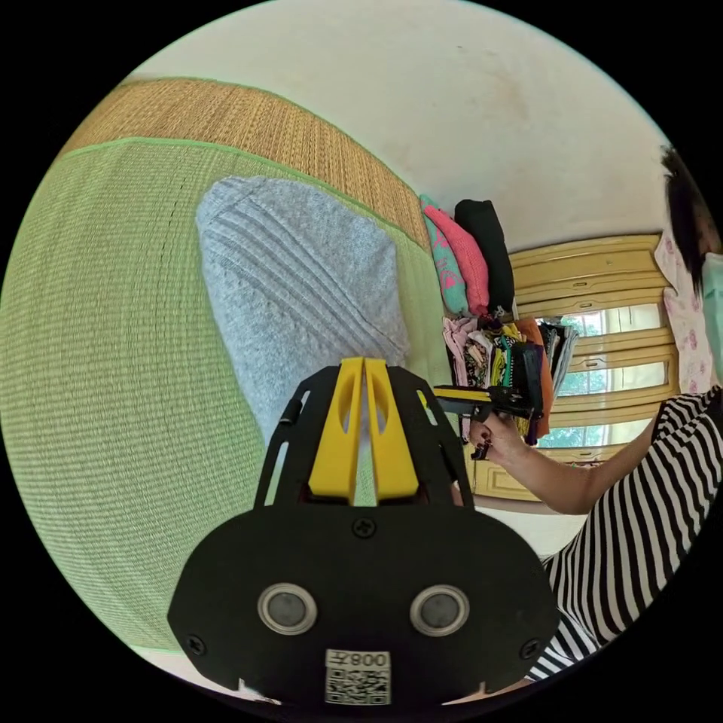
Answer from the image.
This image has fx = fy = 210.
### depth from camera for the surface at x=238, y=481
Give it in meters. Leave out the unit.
0.145

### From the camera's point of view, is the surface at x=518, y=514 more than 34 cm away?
yes

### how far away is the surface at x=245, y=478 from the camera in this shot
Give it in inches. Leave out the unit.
5.9

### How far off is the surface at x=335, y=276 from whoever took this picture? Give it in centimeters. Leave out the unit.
17.1

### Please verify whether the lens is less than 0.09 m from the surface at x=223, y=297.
no

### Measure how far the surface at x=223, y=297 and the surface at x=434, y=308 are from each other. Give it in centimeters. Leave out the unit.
44.2

